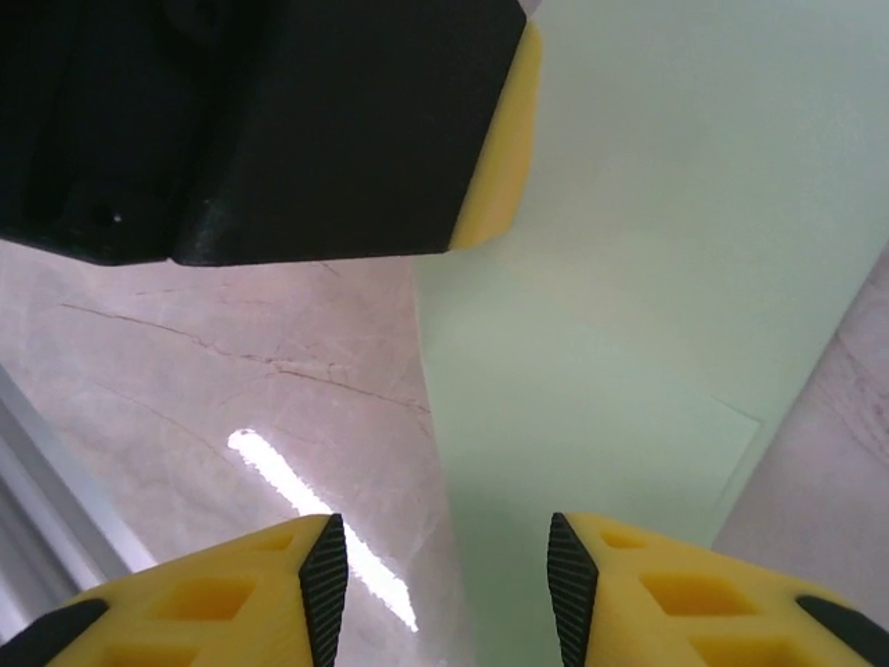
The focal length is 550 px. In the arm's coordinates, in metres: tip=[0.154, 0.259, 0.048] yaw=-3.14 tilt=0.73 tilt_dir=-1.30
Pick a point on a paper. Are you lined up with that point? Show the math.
Paper: at (653, 264)
Going straight down, the gripper lands at: (486, 520)
Offset right in the image ≈ 0.043 m
Offset up in the image ≈ 0.061 m
Image right, in the arm's axes = (cos(yaw), sin(yaw)) = (cos(-3.14), sin(-3.14)) = (-1.000, -0.002)
Image up, in the arm's axes = (-sin(yaw), cos(yaw)) = (0.002, -1.000)
Move = offset right * image right + offset up * image up = 0.043 * (-1.000, -0.002) + 0.061 * (0.002, -1.000) = (-0.043, -0.061) m
New position = tip + move = (0.154, 0.259) + (-0.043, -0.061) = (0.111, 0.198) m
Length of the move = sqrt((-0.043)^2 + (-0.061)^2) = 0.075 m
Lined up (within 0.02 m)? 0.075 >= 0.02, so no
